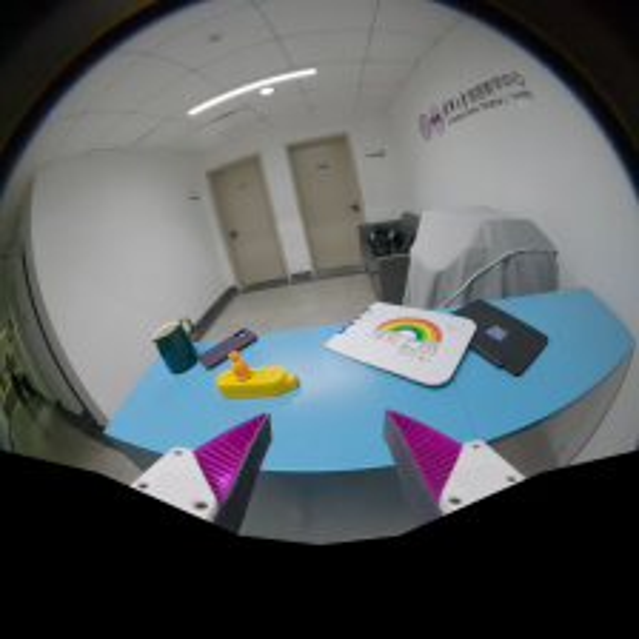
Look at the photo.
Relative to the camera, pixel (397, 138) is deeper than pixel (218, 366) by 77.1 in.
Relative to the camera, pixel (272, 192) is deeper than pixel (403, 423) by 122.7 in.
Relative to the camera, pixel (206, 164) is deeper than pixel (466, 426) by 107.0 in.
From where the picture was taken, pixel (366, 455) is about 12.1 in away.
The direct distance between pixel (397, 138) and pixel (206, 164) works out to 111.4 in.
